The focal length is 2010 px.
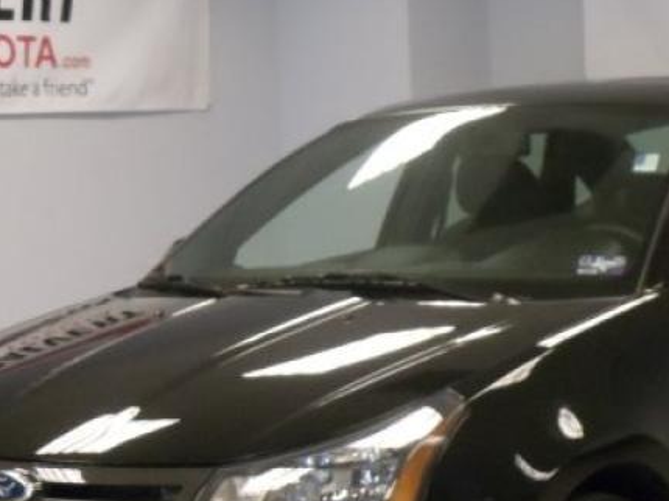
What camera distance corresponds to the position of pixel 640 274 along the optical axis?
384 cm

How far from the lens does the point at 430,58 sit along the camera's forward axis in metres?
8.66

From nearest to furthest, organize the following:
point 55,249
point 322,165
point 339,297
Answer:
1. point 339,297
2. point 322,165
3. point 55,249

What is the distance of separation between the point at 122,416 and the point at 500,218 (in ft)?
3.48

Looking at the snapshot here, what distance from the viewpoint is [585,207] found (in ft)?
13.4

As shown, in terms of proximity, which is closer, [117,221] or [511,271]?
[511,271]

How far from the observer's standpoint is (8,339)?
13.3ft

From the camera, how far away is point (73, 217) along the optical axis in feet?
26.1

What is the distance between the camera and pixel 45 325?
412cm

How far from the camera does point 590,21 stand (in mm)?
8734

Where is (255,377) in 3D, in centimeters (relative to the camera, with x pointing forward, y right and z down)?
(347, -14, 22)

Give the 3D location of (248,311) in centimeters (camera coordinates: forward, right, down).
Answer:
(387, -17, 12)

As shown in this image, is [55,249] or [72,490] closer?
[72,490]

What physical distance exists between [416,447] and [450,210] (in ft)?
3.58

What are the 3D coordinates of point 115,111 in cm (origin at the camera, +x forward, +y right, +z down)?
(812, -88, -56)

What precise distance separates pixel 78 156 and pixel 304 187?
11.6 feet

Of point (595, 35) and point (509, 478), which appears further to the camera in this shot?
point (595, 35)

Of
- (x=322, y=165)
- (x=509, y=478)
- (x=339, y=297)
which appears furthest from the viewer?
(x=322, y=165)

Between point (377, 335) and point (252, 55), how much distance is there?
17.3 feet

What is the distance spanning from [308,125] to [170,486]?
222 inches

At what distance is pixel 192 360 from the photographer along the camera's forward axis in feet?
11.8

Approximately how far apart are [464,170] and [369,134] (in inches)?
17.0

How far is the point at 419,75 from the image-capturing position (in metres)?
8.58
